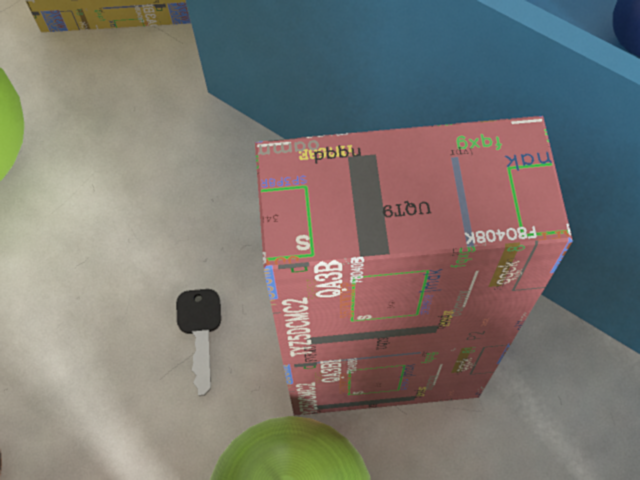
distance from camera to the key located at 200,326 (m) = 0.41
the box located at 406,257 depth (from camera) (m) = 0.24
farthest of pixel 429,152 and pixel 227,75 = pixel 227,75
